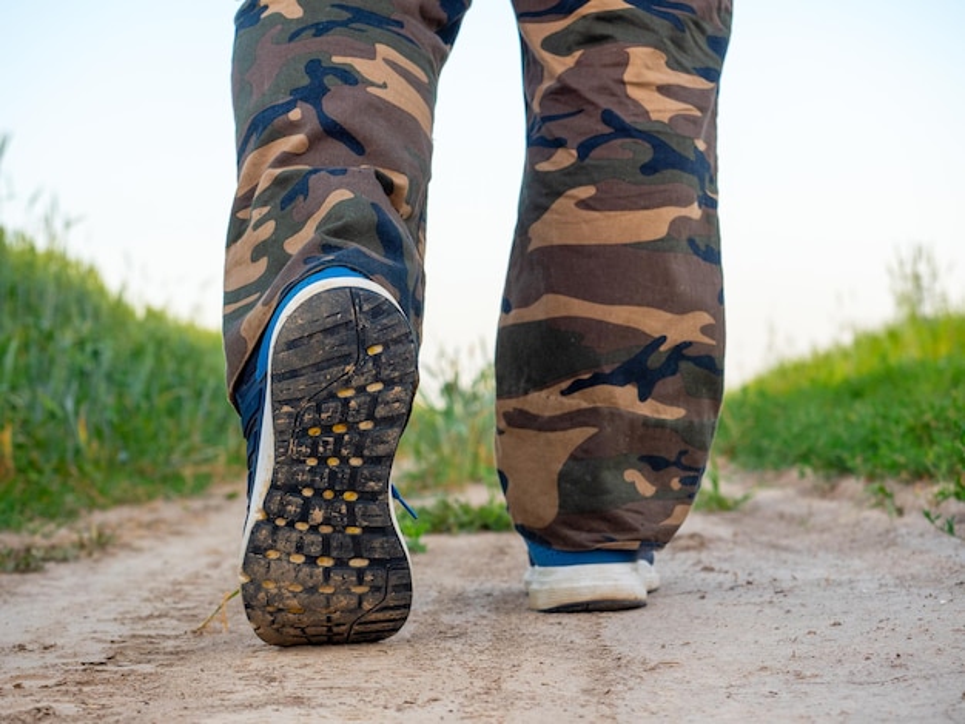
**Question:** check: width of the sneaker at pixel column 327, row 467 < 6 cm?
**Answer:** No

**Question:** how far away is the sneaker at pixel column 327, row 467 from the camera in this shot
I need it in centimetres. Reply in plain English.
**Answer:** The sneaker at pixel column 327, row 467 sits 118.9 cm from the camera.

